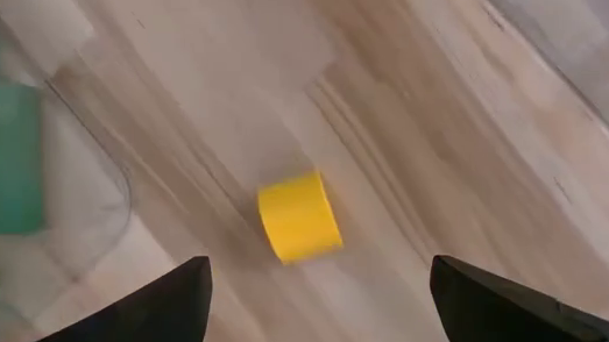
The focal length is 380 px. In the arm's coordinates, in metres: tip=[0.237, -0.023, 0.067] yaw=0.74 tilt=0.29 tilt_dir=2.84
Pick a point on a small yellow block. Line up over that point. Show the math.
Small yellow block: at (301, 218)
Going straight down, the gripper lands at: (335, 235)
Error right in the picture ≈ -0.015 m
Error up in the picture ≈ 0.008 m
Picture right, in the arm's axes = (cos(yaw), sin(yaw)) = (cos(0.74), sin(0.74)) = (0.738, 0.674)
Picture up, in the arm's axes = (-sin(yaw), cos(yaw)) = (-0.674, 0.738)
Move = error right × picture right + error up × picture up = -0.015 × (0.738, 0.674) + 0.008 × (-0.674, 0.738) = (-0.016, -0.004) m
Target = tip + move = (0.237, -0.023) + (-0.016, -0.004) = (0.221, -0.027) m
Distance to move = √((-0.016)² + (-0.004)²) = 0.016 m
Lined up to begin with (within 0.02 m)? 0.016 < 0.02, so yes
